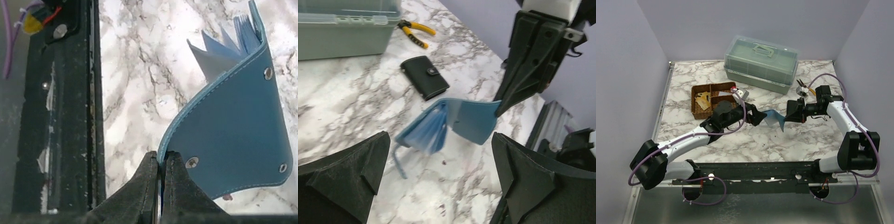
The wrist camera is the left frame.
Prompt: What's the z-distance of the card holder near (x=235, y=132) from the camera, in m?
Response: Approximately 0.156 m.

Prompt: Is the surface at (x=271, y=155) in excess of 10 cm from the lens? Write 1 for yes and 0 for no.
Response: 1

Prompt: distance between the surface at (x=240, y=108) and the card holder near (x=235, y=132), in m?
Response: Around 0.013 m, point to point.

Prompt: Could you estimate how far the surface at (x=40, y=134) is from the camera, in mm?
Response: I'd say 465 mm.

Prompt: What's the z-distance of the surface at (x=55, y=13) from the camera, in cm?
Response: The surface at (x=55, y=13) sits about 56.9 cm away.

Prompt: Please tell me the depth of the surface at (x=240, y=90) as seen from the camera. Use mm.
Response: It's roughly 149 mm from the lens.

